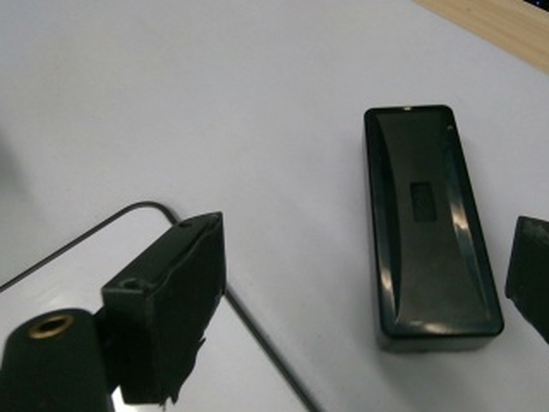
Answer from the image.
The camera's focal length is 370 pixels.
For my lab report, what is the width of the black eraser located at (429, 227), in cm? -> About 4.8 cm
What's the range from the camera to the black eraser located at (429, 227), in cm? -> About 16.8 cm
